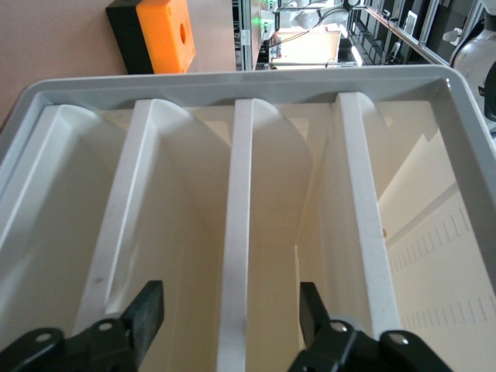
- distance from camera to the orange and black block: 31.5 cm.
